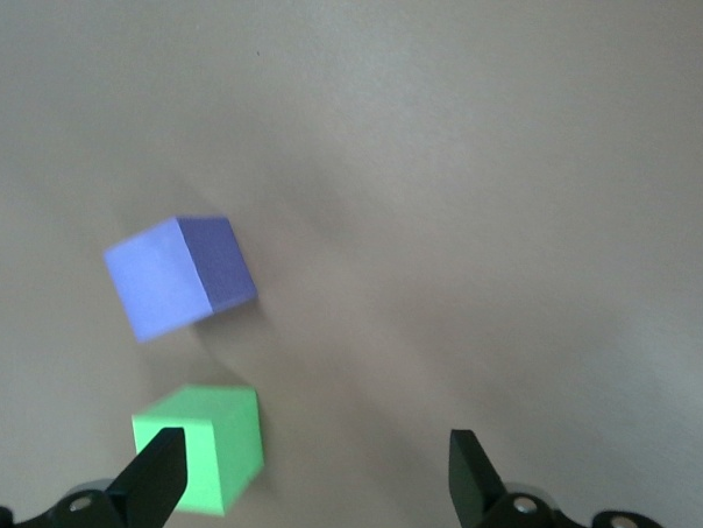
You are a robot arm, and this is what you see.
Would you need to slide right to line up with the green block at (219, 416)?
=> Nope.
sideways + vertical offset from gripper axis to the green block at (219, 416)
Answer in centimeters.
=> 7.1 cm to the left; 3.3 cm down.
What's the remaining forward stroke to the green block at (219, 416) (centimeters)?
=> Roughly 12.2 cm.
